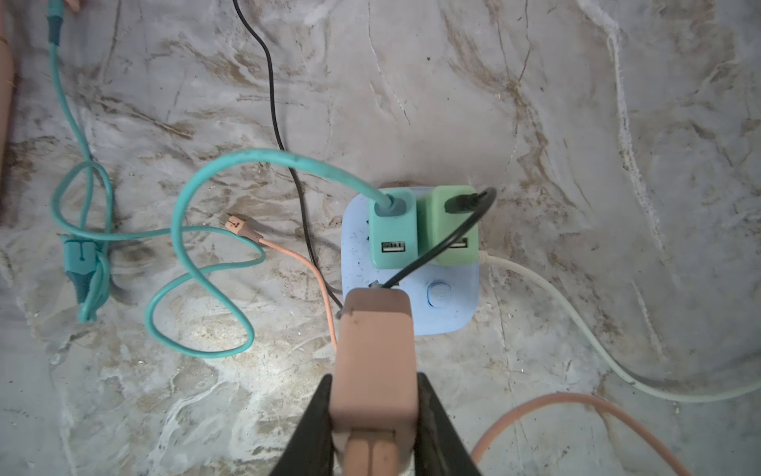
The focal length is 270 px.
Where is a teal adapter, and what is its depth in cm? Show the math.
Location: (392, 223)
Edge pixels: (369, 229), (417, 228)
Span in the image = √((417 - 369)² + (229 - 228)²) = 48 px
True span ≈ 2.5 cm
Distance from the camera = focal length × true span / span in the image = 270 × 2.5 / 48 = 14.1 cm
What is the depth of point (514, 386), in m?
0.217
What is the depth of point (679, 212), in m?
0.224
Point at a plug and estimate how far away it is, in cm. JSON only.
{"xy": [448, 204], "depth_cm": 13.8}
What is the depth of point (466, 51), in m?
0.222
